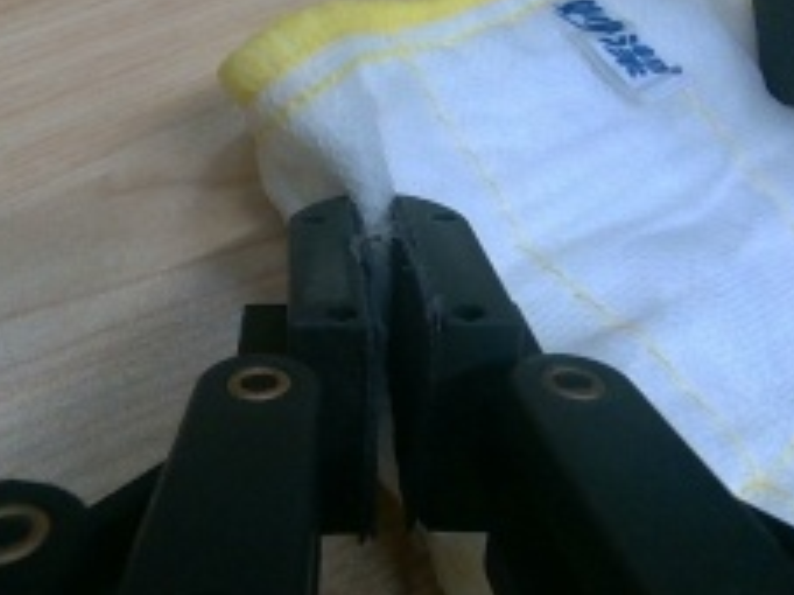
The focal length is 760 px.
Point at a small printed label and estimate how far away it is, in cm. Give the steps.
Location: (606, 33)
Edge pixels: (569, 2), (659, 80)
Span in pixels = sqrt((659 - 569)^2 + (80 - 2)^2) = 119 px
Real span: about 2.1 cm
Depth = focal length * real span / span in pixels = 760 * 2.1 / 119 = 13.4 cm
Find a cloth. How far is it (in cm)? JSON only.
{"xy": [757, 246], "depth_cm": 11.3}
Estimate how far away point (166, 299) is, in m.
0.110
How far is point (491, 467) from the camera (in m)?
0.073
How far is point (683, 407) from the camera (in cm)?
9.4
